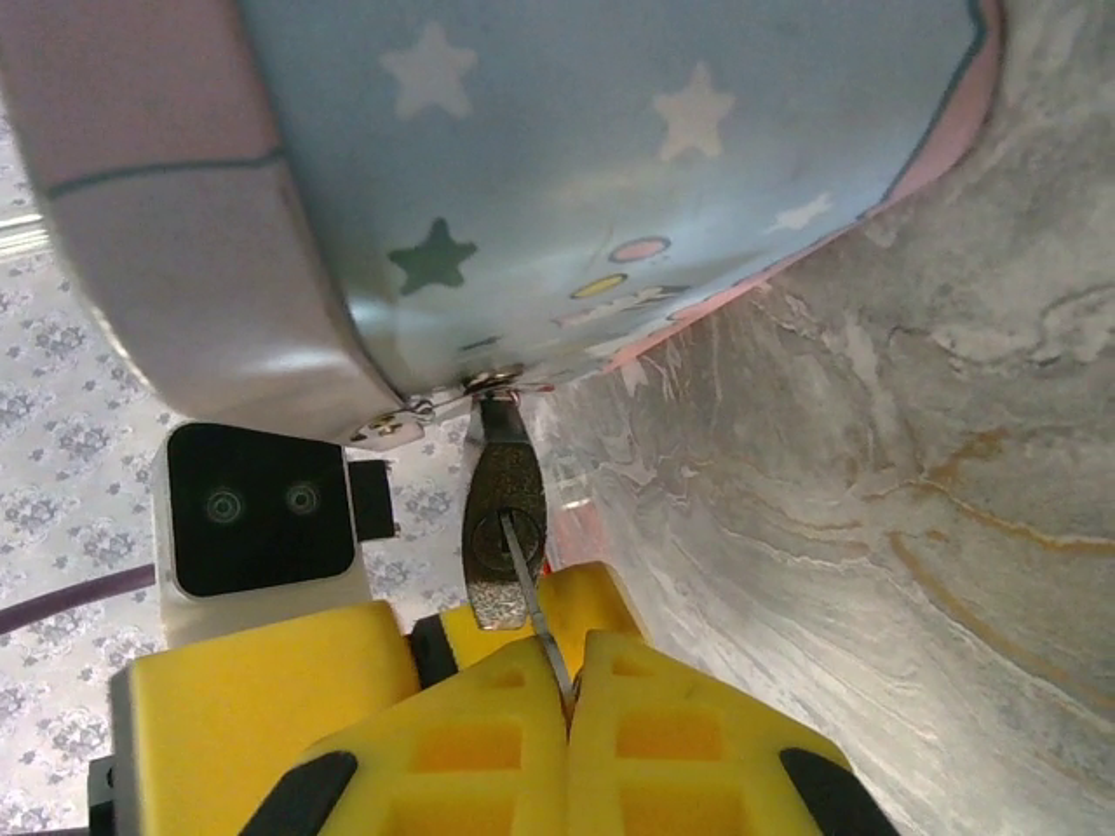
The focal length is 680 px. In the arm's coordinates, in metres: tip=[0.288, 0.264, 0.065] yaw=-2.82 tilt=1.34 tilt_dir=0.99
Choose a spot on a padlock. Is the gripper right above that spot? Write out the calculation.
Padlock: at (502, 523)
Going straight down, the gripper lands at: (882, 571)
Gap right in the image ~ -0.025 m
Gap up in the image ~ -0.002 m
Image right, in the arm's axes = (cos(yaw), sin(yaw)) = (cos(-2.82), sin(-2.82)) = (-0.949, -0.316)
Image up, in the arm's axes = (-sin(yaw), cos(yaw)) = (0.316, -0.949)
Move = gap right * image right + gap up * image up = -0.025 * (-0.949, -0.316) + (-0.002) * (0.316, -0.949) = (0.023, 0.010) m
Goal = tip + move = (0.288, 0.264) + (0.023, 0.010) = (0.311, 0.274) m
Length of the move = sqrt(0.023**2 + 0.010**2) = 0.025 m
Lined up (within 0.02 m)? 0.025 >= 0.02, so no
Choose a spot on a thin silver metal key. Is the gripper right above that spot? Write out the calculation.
Thin silver metal key: at (553, 648)
Going straight down, the gripper lands at: (882, 571)
Gap right in the image ~ -0.003 m
Gap up in the image ~ 0.009 m, ignoring height (the point only appears below the landing spot because of the viewpoint)
Image right, in the arm's axes = (cos(yaw), sin(yaw)) = (cos(-2.82), sin(-2.82)) = (-0.949, -0.316)
Image up, in the arm's axes = (-sin(yaw), cos(yaw)) = (0.316, -0.949)
Move = gap right * image right + gap up * image up = -0.003 * (-0.949, -0.316) + 0.009 * (0.316, -0.949) = (0.006, -0.008) m
Goal = tip + move = (0.288, 0.264) + (0.006, -0.008) = (0.294, 0.256) m
Length of the move = sqrt(0.006**2 + (-0.008)**2) = 0.010 m
Lined up (within 0.02 m)? 0.010 < 0.02, so yes
